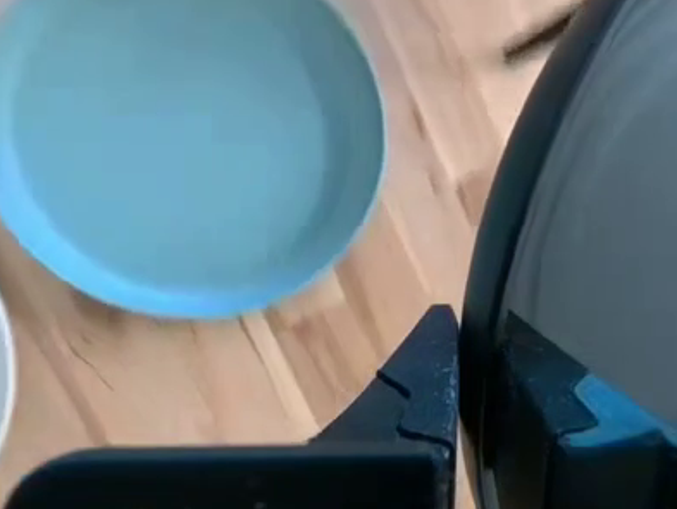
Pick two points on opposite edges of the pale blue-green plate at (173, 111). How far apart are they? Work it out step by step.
Real span ≈ 18.8 cm
Opposite edges: (14, 3), (344, 251)
Span in pixels = √((344 − 14)² + (251 − 3)²) = 413 px
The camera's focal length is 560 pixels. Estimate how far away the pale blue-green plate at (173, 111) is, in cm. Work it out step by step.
Distance from the camera = focal length × real span ÷ span in pixels = 560 × 18.8 ÷ 413 = 25.5 cm
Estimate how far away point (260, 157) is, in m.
0.294
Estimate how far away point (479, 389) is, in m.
0.090
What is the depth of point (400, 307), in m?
0.323
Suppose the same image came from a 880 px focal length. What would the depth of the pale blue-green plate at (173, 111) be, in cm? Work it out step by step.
Distance from the camera = focal length × real span ÷ span in pixels = 880 × 18.8 ÷ 413 = 40.1 cm
